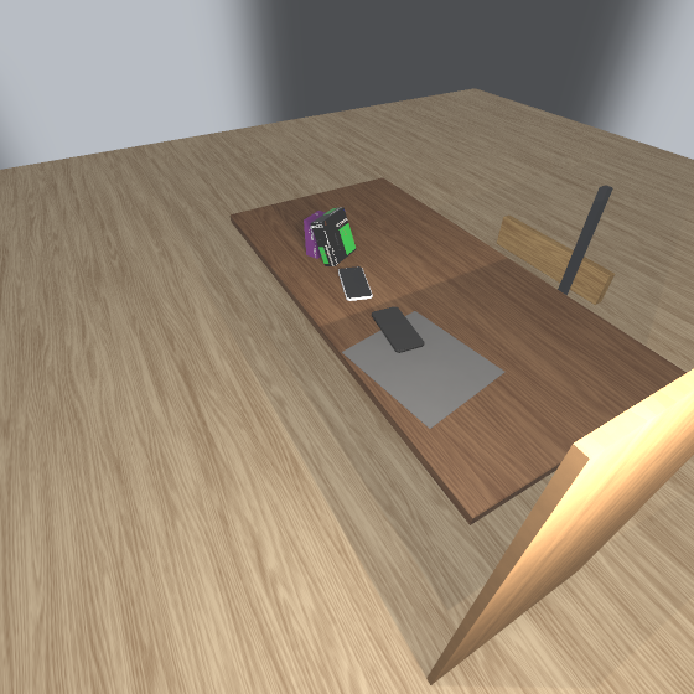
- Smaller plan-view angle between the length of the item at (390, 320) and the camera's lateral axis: 69 degrees
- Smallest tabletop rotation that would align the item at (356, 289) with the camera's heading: 10 degrees
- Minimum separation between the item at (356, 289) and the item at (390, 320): 0.059 m
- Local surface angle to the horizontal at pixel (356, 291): 2 degrees
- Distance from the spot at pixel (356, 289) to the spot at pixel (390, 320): 0.151 m
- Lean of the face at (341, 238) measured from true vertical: 20 degrees
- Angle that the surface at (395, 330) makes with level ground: 0 degrees
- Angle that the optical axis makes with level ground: 44 degrees
